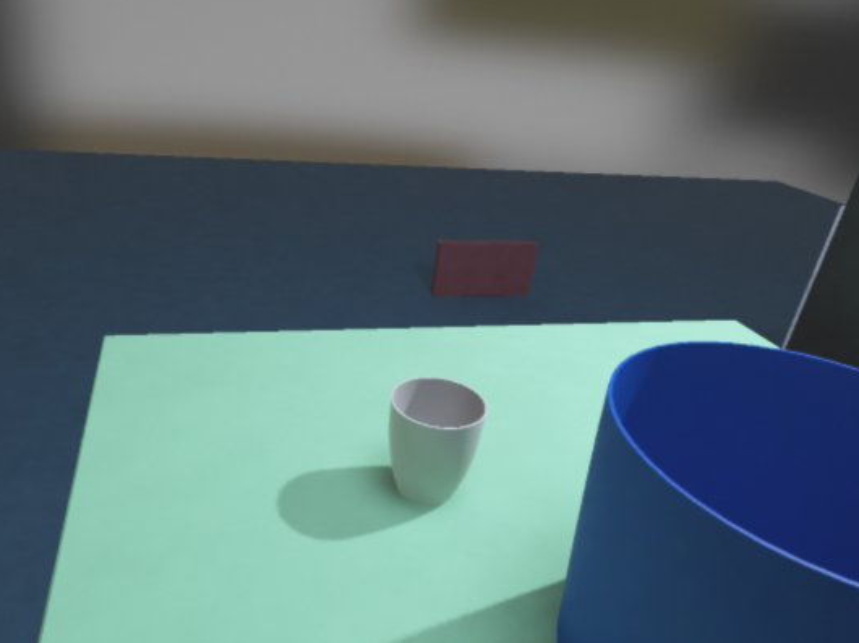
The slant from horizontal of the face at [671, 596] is 87°.
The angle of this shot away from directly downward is 66°.
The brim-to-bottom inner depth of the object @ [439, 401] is 74 millimetres.
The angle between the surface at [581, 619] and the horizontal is 86°.
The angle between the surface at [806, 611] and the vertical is 2°.
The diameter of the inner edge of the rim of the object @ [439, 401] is 66 millimetres.
